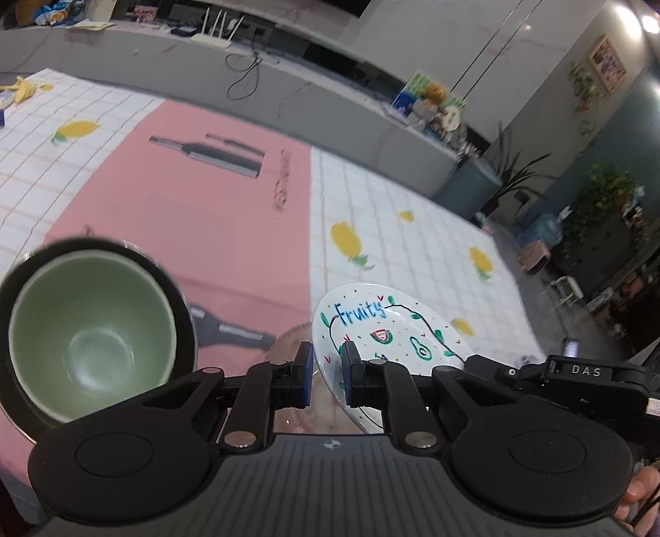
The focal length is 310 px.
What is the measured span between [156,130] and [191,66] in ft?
3.620

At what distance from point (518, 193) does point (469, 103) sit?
941mm

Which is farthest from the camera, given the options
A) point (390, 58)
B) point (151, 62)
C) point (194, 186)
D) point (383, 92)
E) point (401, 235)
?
point (383, 92)

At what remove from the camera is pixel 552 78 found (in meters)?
1.294

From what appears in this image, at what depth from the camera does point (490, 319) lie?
485 millimetres

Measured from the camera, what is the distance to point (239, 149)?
429 mm

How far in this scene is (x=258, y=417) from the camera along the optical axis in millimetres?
68

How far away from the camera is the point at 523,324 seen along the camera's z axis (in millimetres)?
548

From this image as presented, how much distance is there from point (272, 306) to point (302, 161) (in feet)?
0.975

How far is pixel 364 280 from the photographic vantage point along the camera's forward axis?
38.7cm

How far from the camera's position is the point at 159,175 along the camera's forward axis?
0.323 metres

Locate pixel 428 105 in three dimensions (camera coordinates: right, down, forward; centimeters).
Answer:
(53.4, -92.2, 143.1)

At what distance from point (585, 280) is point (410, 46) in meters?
2.739

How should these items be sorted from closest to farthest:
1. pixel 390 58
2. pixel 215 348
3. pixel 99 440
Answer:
pixel 99 440 < pixel 215 348 < pixel 390 58

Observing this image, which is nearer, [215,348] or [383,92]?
[215,348]

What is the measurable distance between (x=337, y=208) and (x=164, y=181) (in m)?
0.249

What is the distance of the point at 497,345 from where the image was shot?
450 millimetres

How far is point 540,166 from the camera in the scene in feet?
5.634

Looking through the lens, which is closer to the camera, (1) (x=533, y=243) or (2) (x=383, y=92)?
(2) (x=383, y=92)

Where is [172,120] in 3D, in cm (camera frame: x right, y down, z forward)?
(-25.3, -24.8, 40.0)

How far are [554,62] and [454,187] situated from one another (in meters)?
1.203

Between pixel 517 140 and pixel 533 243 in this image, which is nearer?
pixel 517 140

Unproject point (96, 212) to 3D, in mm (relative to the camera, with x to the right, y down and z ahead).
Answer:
(-246, -66, 250)
